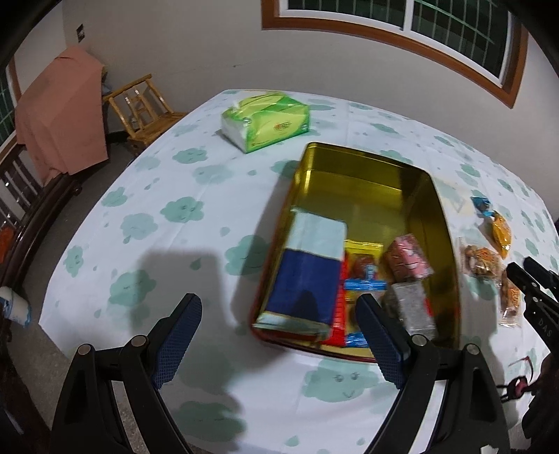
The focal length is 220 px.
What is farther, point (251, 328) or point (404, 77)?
point (404, 77)

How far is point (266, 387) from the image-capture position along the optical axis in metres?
0.149

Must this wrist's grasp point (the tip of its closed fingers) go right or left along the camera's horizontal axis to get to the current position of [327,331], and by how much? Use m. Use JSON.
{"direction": "right", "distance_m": 0.037}

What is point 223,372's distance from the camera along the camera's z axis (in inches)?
6.12

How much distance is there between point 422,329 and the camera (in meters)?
0.143

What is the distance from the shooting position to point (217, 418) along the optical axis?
0.130 m

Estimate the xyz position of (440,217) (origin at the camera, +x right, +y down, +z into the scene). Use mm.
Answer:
(185, -23, 196)

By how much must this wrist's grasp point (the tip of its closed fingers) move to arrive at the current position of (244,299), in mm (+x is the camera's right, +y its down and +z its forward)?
(-32, 24, 65)

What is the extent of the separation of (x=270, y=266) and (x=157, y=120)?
5.090 feet

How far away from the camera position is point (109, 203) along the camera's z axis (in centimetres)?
27.6

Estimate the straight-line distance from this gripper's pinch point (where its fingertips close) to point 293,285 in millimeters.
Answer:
42

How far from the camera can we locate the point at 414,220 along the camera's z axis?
0.247 metres

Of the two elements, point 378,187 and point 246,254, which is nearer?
point 246,254

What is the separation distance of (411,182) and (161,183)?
0.372 m

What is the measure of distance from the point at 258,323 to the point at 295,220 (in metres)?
0.103

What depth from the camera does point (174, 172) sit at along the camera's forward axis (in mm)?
307

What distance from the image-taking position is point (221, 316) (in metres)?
0.185

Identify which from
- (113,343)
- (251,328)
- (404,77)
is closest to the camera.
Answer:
(251,328)

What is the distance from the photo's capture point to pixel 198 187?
0.284m

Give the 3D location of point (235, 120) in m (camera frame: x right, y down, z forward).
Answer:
(-0.067, -0.183, 0.298)

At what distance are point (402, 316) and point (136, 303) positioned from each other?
26.2cm

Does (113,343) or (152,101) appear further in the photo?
(152,101)

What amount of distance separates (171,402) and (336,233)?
22.6 centimetres

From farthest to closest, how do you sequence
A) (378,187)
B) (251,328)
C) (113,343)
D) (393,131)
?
(393,131) > (378,187) > (113,343) > (251,328)

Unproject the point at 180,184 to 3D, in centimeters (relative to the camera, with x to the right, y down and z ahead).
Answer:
(-14.5, -7.8, 28.9)

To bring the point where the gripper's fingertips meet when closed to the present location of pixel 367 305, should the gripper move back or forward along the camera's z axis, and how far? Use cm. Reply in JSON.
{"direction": "back", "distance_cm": 3.8}

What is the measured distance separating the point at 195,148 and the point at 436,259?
1.330 ft
